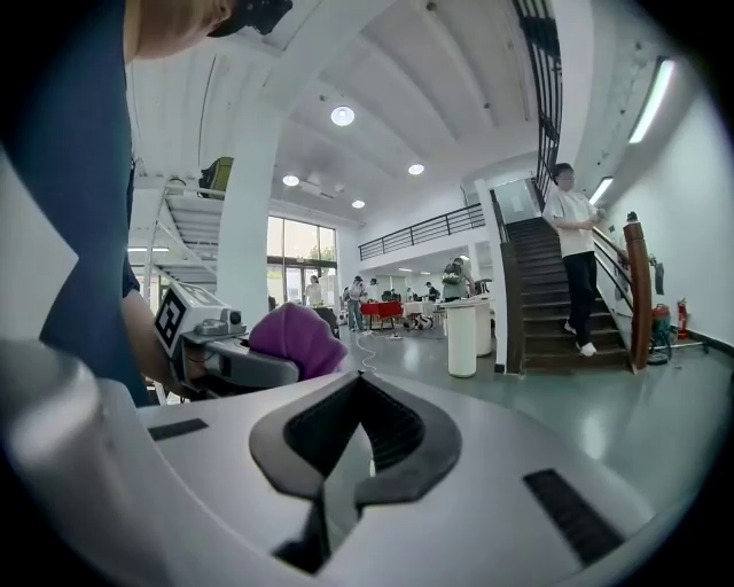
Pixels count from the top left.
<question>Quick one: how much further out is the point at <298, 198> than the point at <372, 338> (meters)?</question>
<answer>2.37 metres</answer>
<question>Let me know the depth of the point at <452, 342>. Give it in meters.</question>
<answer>1.61 metres</answer>
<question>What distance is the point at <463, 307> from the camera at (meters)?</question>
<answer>1.55 metres</answer>
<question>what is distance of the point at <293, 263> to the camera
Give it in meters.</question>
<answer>6.55 metres</answer>
